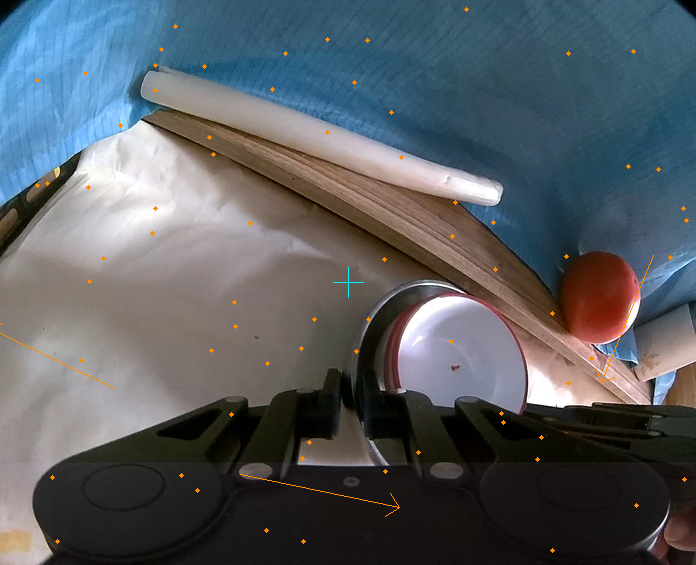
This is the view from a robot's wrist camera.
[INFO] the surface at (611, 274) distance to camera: 17.9cm
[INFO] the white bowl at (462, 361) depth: 18.9cm
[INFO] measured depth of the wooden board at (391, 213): 18.0cm
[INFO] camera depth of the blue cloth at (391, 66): 15.0cm
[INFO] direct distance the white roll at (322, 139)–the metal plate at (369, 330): 10.3cm
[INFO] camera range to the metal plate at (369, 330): 16.0cm
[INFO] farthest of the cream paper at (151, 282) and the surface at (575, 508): the cream paper at (151, 282)
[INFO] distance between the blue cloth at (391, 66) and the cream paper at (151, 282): 18.7cm
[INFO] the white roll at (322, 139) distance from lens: 15.8cm
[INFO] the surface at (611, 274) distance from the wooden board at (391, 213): 16.6cm
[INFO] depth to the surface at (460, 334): 18.7cm
